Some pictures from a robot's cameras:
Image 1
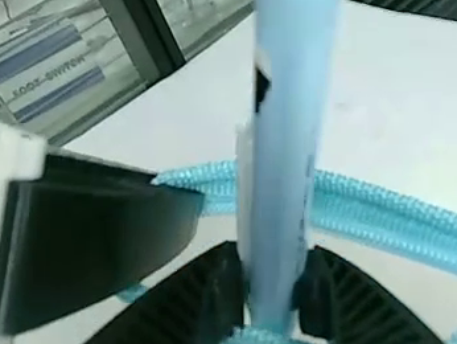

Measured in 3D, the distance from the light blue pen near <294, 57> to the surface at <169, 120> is 19.4 in.
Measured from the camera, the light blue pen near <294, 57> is 3.9 in away.
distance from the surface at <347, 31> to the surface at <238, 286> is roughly 20.0 in
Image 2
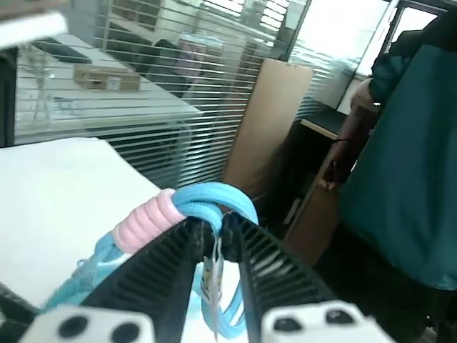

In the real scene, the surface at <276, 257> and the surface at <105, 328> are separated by 2.1 in, point to point.
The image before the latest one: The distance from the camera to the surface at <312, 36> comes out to 3.9 in.
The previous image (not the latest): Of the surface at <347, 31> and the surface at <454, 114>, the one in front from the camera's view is the surface at <454, 114>.
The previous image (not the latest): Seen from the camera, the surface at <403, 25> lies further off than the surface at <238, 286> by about 17.2 in.
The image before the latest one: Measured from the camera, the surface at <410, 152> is 17.2 in away.
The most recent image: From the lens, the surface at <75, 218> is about 20.0 in away.
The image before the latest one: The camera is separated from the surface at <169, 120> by 23.1 in.
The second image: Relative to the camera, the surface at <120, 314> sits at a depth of 3.0 in.
